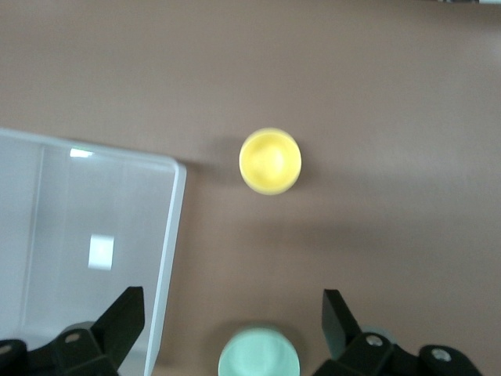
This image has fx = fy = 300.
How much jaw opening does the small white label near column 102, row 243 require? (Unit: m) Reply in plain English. I'd estimate 0.035 m.
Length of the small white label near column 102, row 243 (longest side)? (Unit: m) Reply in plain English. around 0.053 m
